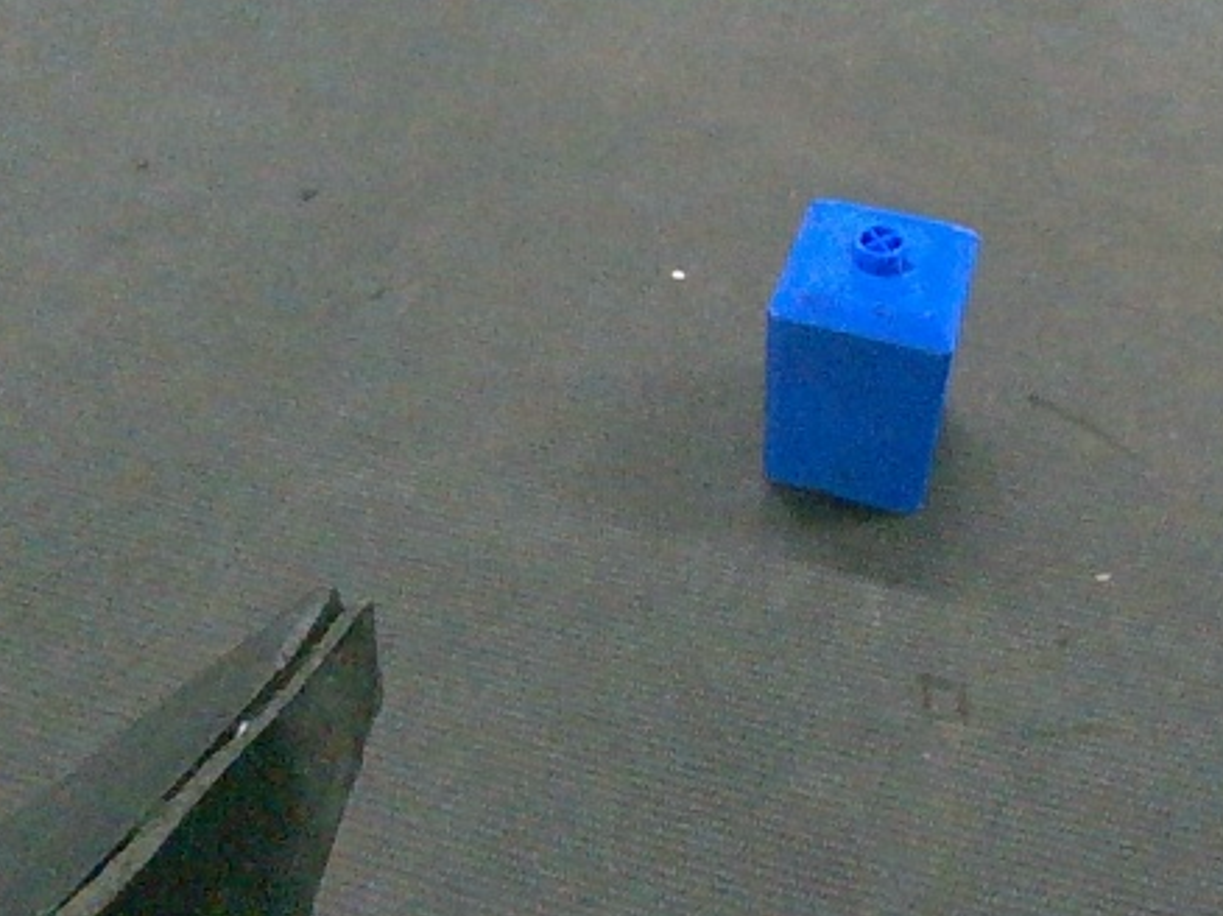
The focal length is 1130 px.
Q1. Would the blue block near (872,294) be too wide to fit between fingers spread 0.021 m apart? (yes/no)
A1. Yes

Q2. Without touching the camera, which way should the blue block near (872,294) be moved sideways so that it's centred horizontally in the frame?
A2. Left

